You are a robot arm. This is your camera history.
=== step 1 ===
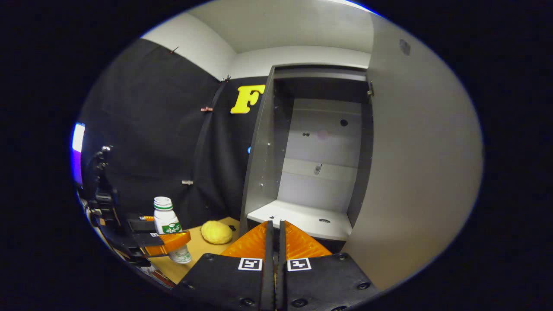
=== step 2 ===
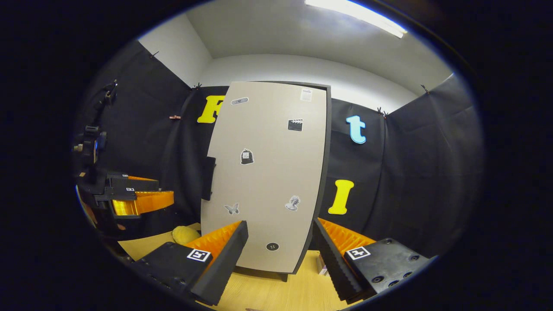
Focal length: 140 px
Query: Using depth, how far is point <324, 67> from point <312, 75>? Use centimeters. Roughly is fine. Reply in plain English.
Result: Straight-line distance, point <324, 67> to point <312, 75>: 23 cm.
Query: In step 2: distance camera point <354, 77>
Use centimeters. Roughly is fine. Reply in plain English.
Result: Point <354, 77> sits 100 cm from the camera.
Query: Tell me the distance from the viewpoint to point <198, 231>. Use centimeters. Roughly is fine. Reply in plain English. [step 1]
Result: Seen from the camera, point <198, 231> lies at a depth of 58 cm.
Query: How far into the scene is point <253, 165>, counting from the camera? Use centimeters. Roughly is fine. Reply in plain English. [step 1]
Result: Point <253, 165> lies at roughly 40 cm from the camera.
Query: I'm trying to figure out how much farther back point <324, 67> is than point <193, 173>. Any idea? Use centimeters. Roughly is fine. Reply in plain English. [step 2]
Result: The additional distance from the camera to point <324, 67>, beyond point <193, 173>, is 23 cm.
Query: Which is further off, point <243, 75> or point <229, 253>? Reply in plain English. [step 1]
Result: Looking at point <243, 75> and point <229, 253>, the one further back is point <243, 75>.
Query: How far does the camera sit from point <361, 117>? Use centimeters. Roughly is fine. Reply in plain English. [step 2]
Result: The distance from the camera to point <361, 117> is 85 cm.
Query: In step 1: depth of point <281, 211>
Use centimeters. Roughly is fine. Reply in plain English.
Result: In camera coordinates, point <281, 211> has a depth of 48 cm.
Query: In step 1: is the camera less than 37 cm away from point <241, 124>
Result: No
